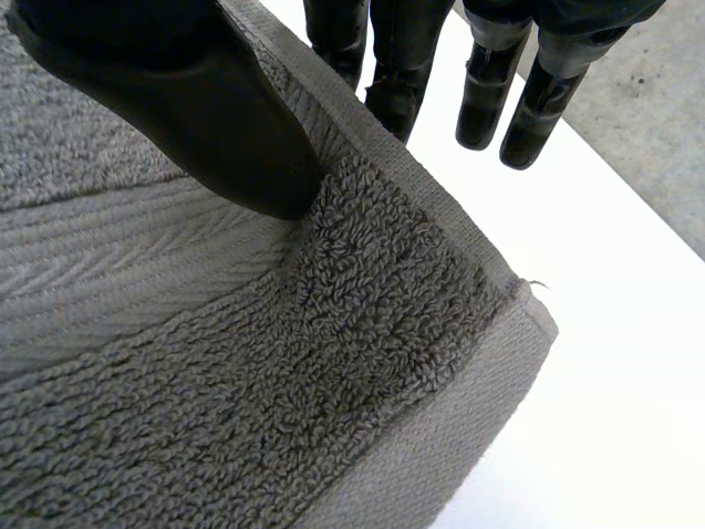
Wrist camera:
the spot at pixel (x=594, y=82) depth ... 49 cm
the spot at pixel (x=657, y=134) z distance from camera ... 46 cm
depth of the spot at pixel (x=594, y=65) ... 49 cm
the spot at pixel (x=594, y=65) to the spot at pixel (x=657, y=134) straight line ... 10 cm
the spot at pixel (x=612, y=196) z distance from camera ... 45 cm
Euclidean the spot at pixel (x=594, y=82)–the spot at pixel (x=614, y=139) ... 7 cm
